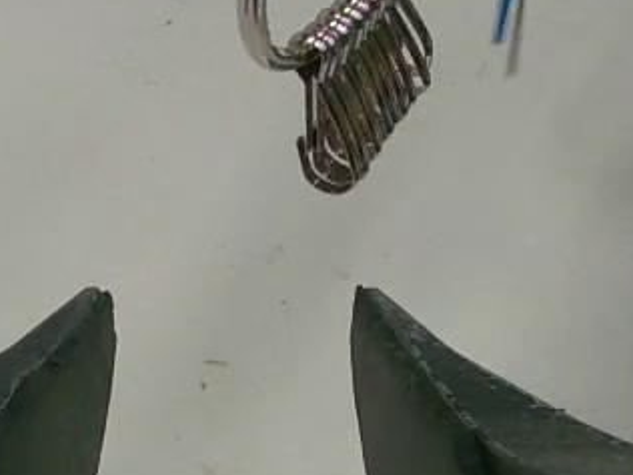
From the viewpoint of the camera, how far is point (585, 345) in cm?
45.9

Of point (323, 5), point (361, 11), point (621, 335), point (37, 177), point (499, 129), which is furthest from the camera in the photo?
point (323, 5)

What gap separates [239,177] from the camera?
565 mm

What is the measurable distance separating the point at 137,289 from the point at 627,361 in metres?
0.301

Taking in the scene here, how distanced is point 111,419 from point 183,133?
0.230 m

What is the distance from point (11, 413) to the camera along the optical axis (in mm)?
84

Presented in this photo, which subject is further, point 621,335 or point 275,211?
point 275,211

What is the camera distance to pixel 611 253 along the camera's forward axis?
19.30 inches

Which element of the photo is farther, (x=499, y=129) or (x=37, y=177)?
(x=37, y=177)

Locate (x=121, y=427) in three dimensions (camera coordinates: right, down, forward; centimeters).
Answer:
(-11.8, 11.4, 46.7)

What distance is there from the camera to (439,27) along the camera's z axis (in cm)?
62.2

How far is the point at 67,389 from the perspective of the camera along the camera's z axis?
104 millimetres

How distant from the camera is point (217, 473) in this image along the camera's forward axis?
0.444m

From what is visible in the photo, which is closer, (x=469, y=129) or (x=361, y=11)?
(x=361, y=11)

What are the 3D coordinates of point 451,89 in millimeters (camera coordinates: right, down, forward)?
(98, -109, 584)

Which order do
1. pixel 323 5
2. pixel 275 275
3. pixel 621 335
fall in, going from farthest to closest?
pixel 323 5 > pixel 275 275 > pixel 621 335

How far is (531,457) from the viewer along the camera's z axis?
0.243ft

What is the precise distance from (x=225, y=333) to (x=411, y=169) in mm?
170

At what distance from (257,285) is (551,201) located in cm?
19.6

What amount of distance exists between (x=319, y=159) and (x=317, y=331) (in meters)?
0.326

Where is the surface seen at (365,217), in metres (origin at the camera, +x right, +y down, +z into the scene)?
(0.032, -0.014, 0.530)

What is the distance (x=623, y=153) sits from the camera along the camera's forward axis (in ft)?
1.739

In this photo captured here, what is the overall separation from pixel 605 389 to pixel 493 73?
0.249 m
